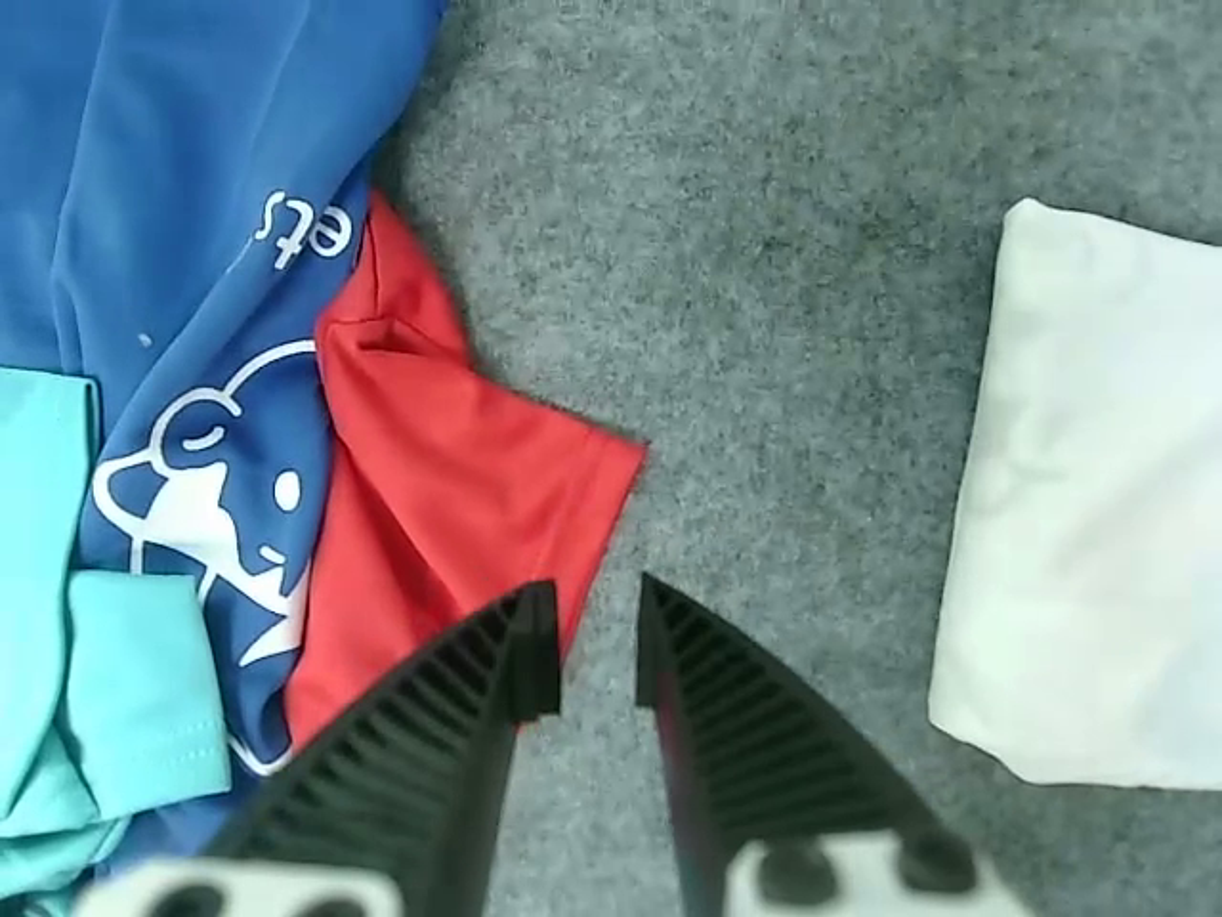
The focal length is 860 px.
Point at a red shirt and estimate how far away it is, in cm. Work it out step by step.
Position in the image: (459, 516)
Opposite edges: (334, 471), (625, 497)
Size in the image = sqrt((625 - 334)^2 + (497 - 471)^2) = 292 px
Physical size ≈ 8.4 cm
Distance = focal length * physical size / size in the image = 860 * 8.4 / 292 = 24.7 cm
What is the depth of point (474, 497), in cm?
24.6
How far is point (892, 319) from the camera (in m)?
0.254
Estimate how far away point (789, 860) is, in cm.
7.5
